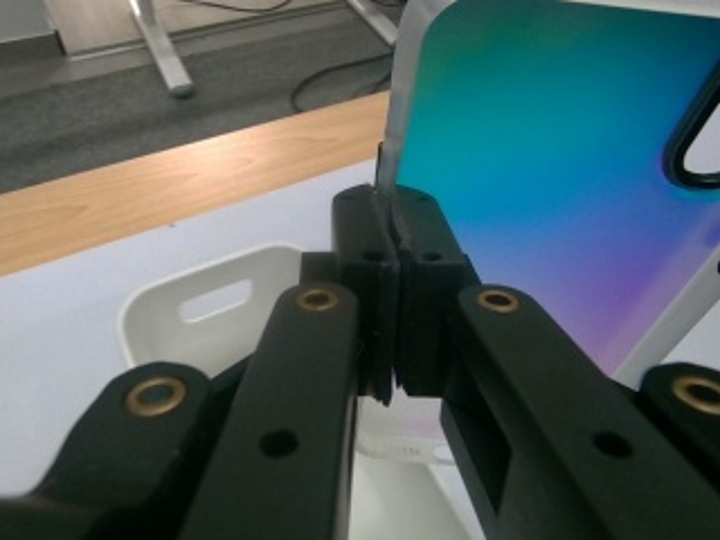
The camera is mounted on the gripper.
The distance between the camera and the point at <199, 70> comes out to 4.9 ft.
The actual distance between the point at <102, 23> and the point at <50, 43> is close to 0.7 ft.
The depth of the point at <102, 23> exceeds that of the point at <363, 496> by 4.2 ft.
The picture puts the point at <232, 95> at a depth of 4.8 ft.
Measured from the camera, the point at <50, 43> is 4.5 ft away.
The distance of the point at <552, 347> from the point at <43, 442> is about 1.0 ft.
